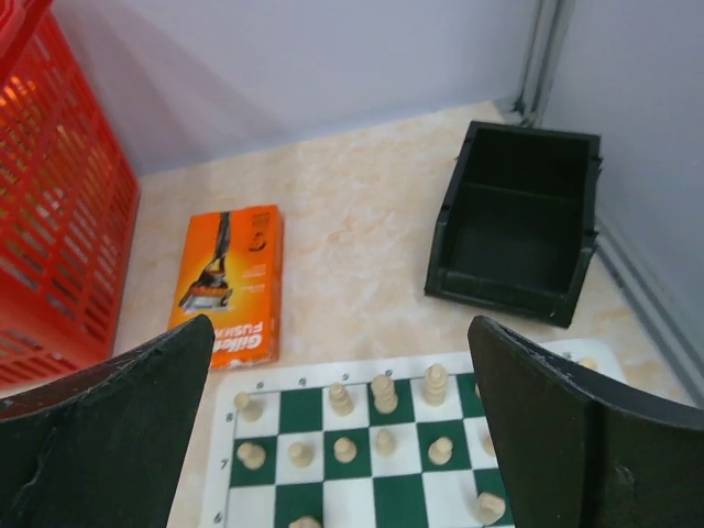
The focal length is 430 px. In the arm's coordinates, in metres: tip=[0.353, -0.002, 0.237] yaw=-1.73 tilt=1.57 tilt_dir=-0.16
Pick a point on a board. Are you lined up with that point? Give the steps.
Board: at (407, 501)
Spot straight below the gripper: (386, 483)
Offset right in the picture ≈ 0.015 m
Offset up in the picture ≈ -0.012 m
Picture right, in the arm's axes = (cos(yaw), sin(yaw)) = (cos(-1.73), sin(-1.73)) = (-0.159, -0.987)
Picture up, in the arm's axes = (-sin(yaw), cos(yaw)) = (0.987, -0.159)
Move = offset right × picture right + offset up × picture up = 0.015 × (-0.159, -0.987) + (-0.012) × (0.987, -0.159) = (-0.014, -0.013) m
Goal = tip + move = (0.353, -0.002) + (-0.014, -0.013) = (0.339, -0.015) m
Distance to move = √((-0.014)² + (-0.013)²) = 0.019 m
Lined up (within 0.02 m)? 0.019 < 0.02, so yes
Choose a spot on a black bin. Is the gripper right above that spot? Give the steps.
Black bin: at (517, 220)
Spot straight below the gripper: (386, 483)
Offset right in the picture ≈ 0.148 m
Offset up in the picture ≈ 0.235 m
Picture right, in the arm's axes = (cos(yaw), sin(yaw)) = (cos(-1.73), sin(-1.73)) = (-0.159, -0.987)
Picture up, in the arm's axes = (-sin(yaw), cos(yaw)) = (0.987, -0.159)
Move = offset right × picture right + offset up × picture up = 0.148 × (-0.159, -0.987) + 0.235 × (0.987, -0.159) = (0.208, -0.183) m
Goal = tip + move = (0.353, -0.002) + (0.208, -0.183) = (0.561, -0.185) m
Distance to move = √(0.208² + (-0.183)²) = 0.277 m
Lined up (within 0.02 m)? 0.277 ≥ 0.02, so no
